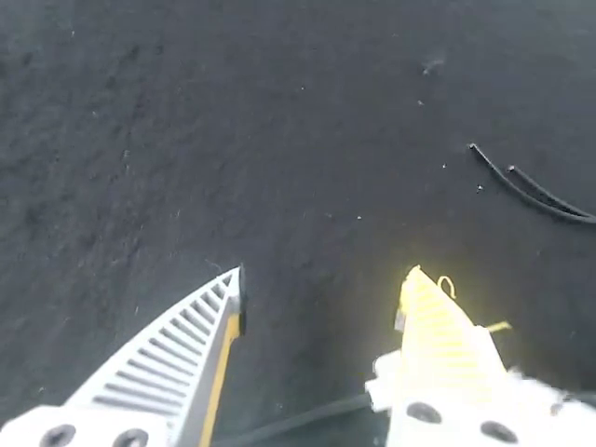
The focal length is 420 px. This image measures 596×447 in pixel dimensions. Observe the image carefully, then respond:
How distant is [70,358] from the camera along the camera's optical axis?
0.17m

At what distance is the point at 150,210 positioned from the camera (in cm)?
20.8

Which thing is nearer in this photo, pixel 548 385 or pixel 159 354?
pixel 159 354

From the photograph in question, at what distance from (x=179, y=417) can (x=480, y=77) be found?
0.929 ft

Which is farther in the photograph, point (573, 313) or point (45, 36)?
point (45, 36)

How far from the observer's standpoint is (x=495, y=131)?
0.26m

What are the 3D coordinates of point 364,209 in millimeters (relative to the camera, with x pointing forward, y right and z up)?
(224, 41, 4)

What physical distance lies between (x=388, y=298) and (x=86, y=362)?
0.448 feet

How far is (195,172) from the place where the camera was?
22.0 centimetres

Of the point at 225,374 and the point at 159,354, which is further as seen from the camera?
the point at 225,374

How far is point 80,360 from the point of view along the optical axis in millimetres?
175

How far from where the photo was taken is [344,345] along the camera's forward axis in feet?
0.63

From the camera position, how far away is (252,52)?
0.863 ft

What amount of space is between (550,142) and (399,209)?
0.386 feet

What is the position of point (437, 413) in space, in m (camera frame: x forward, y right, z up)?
(0.073, 0.026, -0.034)

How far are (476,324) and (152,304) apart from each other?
0.499 feet

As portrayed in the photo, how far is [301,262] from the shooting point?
20.6 cm

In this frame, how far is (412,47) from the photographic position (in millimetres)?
285

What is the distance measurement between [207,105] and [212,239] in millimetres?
82

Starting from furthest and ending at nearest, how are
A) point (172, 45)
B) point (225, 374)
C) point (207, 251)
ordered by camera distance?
point (172, 45) > point (207, 251) > point (225, 374)

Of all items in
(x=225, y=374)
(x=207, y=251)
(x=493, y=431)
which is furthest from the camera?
(x=207, y=251)

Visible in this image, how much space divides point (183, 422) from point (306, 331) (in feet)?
0.40

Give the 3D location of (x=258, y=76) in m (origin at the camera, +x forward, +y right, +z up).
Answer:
(0.255, -0.017, 0.084)
